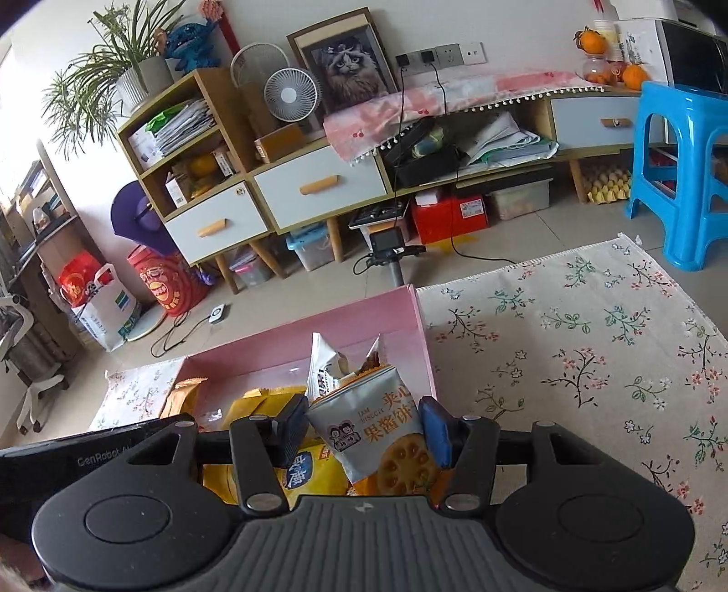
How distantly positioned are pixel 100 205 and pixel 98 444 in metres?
1.637

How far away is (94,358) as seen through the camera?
1.402 meters

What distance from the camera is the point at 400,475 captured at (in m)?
0.114

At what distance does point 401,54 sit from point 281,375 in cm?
109.6

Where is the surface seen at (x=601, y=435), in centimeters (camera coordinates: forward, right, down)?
(16.2, 15.0, 8.5)

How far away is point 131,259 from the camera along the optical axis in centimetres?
118.5

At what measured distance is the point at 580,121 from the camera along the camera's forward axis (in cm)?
75.6

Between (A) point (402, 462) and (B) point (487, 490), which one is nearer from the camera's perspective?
(B) point (487, 490)

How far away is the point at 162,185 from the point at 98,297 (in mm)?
689

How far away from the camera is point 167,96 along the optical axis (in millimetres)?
789

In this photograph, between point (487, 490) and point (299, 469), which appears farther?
point (299, 469)

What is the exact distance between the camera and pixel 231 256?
3.888 feet

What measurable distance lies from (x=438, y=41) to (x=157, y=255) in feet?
4.276

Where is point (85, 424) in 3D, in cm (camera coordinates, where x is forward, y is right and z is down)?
(97.5, -116.1, 50.1)

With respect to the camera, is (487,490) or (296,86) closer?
(487,490)

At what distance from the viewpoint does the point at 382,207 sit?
102.3 cm

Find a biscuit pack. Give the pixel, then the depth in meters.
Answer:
[378, 433], 0.119 meters

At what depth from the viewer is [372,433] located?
4.68 inches
